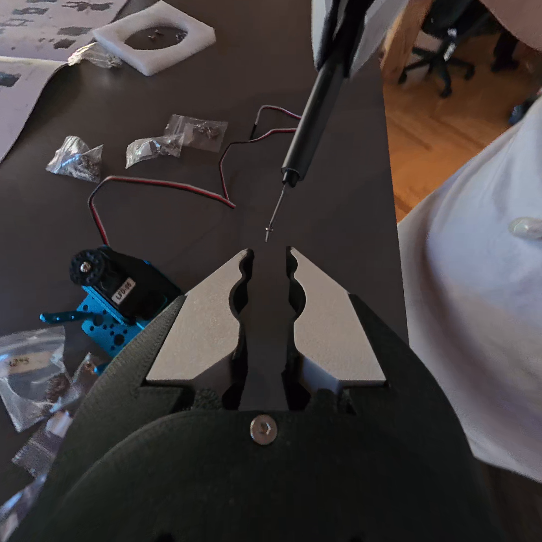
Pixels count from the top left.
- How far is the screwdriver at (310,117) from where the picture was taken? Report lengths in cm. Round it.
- About 15 cm from the camera.
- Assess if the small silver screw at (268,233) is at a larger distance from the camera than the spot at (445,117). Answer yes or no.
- no
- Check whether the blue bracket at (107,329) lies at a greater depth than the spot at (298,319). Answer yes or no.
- yes
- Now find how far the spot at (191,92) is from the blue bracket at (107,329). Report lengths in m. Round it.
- 0.28 m or so.
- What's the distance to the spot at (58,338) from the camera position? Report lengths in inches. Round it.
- Depth: 6 in.
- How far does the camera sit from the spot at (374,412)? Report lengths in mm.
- The camera is 56 mm from the spot at (374,412).
